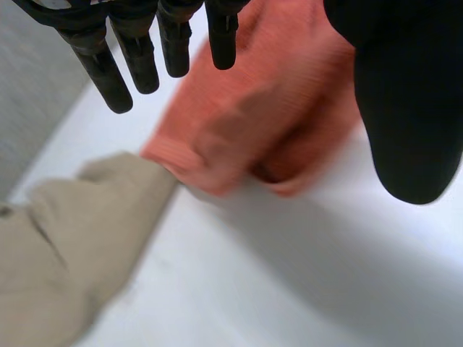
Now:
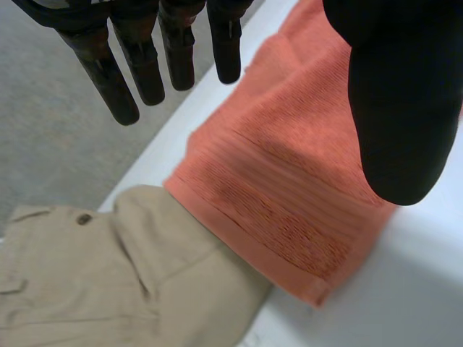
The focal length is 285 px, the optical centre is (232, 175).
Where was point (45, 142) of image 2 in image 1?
out of view
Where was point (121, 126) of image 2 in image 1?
[27, 106]
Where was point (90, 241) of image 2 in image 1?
[11, 229]
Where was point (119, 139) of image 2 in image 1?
[26, 119]
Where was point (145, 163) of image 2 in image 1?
[58, 143]
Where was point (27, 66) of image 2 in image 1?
out of view
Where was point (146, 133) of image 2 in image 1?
[56, 111]
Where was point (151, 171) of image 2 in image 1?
[64, 153]
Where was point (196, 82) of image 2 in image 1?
hidden
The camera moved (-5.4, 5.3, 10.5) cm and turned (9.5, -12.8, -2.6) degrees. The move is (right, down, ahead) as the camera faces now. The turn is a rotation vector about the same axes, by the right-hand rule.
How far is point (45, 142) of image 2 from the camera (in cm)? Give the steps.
Match in image 1: out of view, so can't triangulate
Depth ≈ 58.9 cm
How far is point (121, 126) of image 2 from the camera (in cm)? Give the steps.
Match in image 1: (27, 106)
Lens distortion: small
Corrected for the turn = (27, 106) rotated by (-9.5, 12.8, 2.6) degrees = (117, 153)
Parallax in y = 153 − 126 = 27 px
Pixels from centre = 153 − 175 = -22 px
Depth = (focal length × move down − pixels from centre × move ahead) ÷ parallax = (285 × 5.3 − (-22) × 10.5) ÷ 27 = (1510.5 − (-231)) ÷ 27 = 1741.5 ÷ 27 = 64.5 cm
